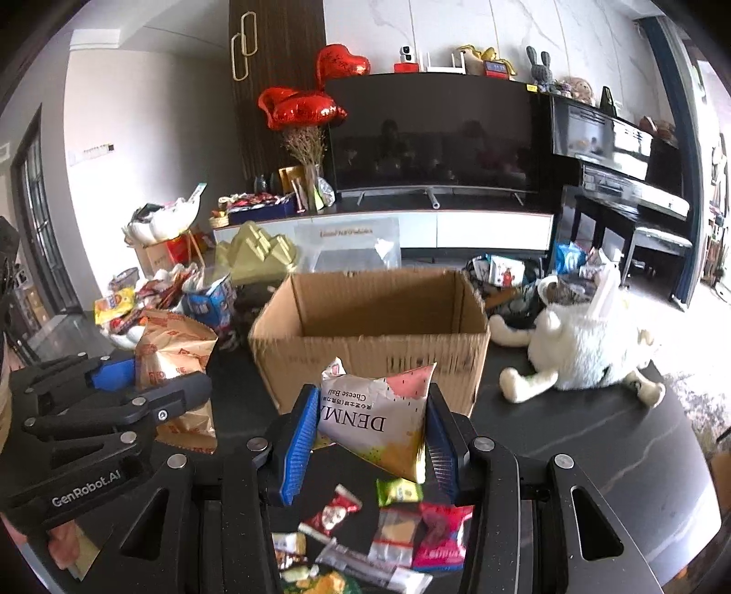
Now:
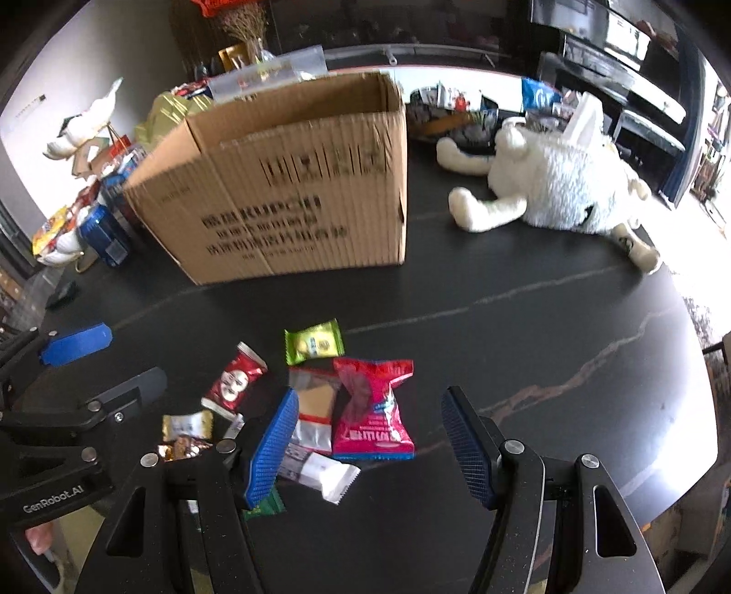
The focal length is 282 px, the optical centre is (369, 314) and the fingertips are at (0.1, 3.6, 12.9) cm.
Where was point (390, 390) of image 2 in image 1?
[462, 524]
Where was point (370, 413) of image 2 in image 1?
[446, 539]
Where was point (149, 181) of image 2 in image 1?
[281, 340]
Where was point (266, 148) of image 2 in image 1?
[393, 348]
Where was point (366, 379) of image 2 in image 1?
[443, 517]
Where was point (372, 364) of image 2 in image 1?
[448, 508]
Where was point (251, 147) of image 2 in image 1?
[383, 345]
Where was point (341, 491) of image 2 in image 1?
[420, 591]
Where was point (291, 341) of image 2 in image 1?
[382, 488]
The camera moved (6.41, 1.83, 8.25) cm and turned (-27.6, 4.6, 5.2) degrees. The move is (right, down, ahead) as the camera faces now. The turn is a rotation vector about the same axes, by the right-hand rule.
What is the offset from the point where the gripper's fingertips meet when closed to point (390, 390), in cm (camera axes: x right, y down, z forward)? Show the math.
In image 1: (462, 524)
Lens distortion: too large to triangulate
Estimated depth ≈ 18.1 cm
Right of the camera = (x - centre x) * depth / focal length = (390 - 369) * 18.1 / 282 = 1.3 cm
Down from the camera = (y - centre y) * depth / focal length = (390 - 314) * 18.1 / 282 = 4.9 cm
From the fingertips = (right, down, depth) - fingertips = (1.3, 4.9, 18.1) - (0.1, 3.6, 12.9) = (1.2, 1.3, 5.2) cm
Would closing now pinch that exact spot? no
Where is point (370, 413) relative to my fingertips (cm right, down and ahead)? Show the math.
In image 1: (446, 539)
Lens distortion: too large to triangulate
Estimated depth ≈ 17.8 cm
Right of the camera ≈ 0.0 cm
Down from the camera ≈ 6.5 cm
From the fingertips = (right, down, depth) - fingertips = (0.0, 6.5, 17.8) - (0.1, 3.6, 12.9) = (-0.1, 2.9, 4.9) cm
Would closing now pinch that exact spot? no
